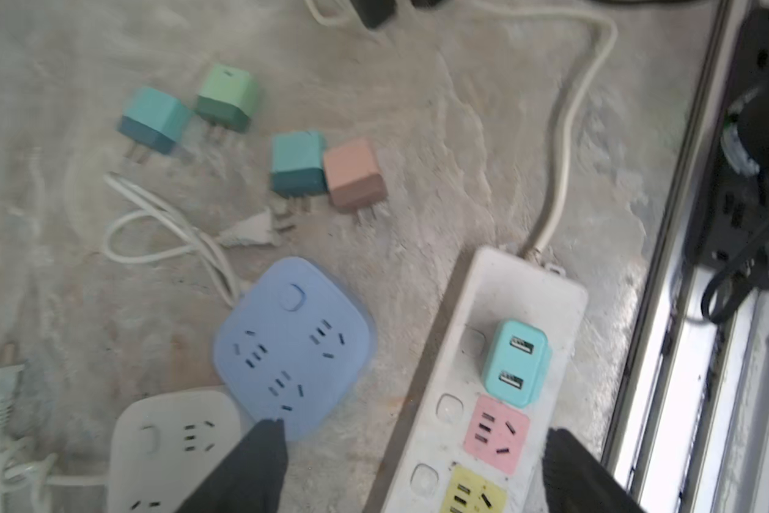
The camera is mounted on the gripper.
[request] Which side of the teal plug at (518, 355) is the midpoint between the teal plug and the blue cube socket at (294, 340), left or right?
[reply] left
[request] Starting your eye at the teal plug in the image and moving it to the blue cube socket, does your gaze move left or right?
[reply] left
